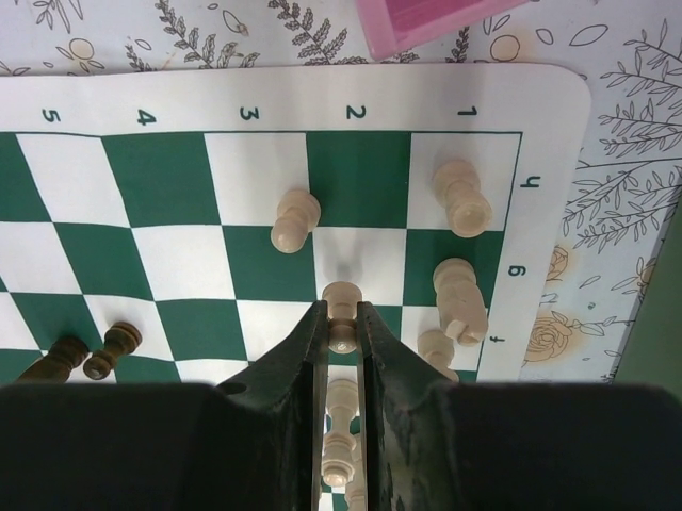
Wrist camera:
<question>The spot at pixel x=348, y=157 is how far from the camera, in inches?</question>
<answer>5.9in</answer>
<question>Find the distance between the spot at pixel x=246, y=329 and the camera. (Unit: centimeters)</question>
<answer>19.6cm</answer>
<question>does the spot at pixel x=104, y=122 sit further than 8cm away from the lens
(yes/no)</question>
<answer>yes</answer>
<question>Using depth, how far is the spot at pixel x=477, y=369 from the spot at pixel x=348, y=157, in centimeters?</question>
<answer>11.9cm</answer>
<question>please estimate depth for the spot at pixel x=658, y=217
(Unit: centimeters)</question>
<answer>15.4cm</answer>
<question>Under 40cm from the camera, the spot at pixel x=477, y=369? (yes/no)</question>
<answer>yes</answer>
